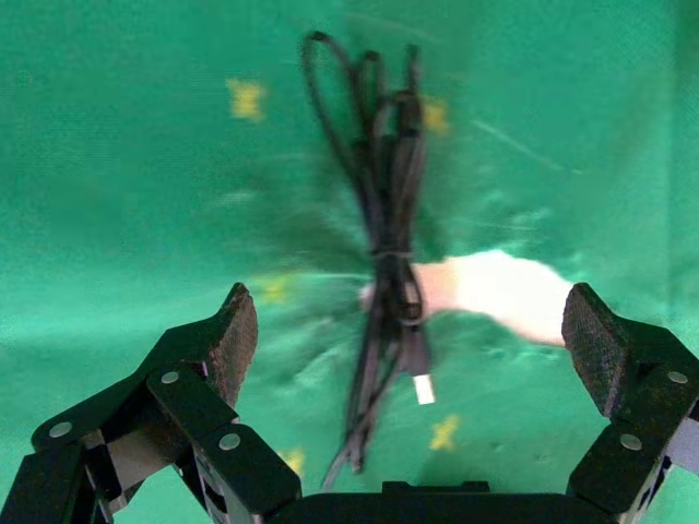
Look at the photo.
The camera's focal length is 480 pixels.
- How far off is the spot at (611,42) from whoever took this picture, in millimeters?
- Around 177 mm.
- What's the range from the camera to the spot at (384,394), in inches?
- Roughly 7.3 in from the viewpoint.
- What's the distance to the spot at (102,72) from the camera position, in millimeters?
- Depth: 175 mm.
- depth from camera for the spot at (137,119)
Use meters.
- I'd say 0.176 m.
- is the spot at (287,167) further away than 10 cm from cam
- Yep.
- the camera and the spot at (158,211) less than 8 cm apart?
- Nope.
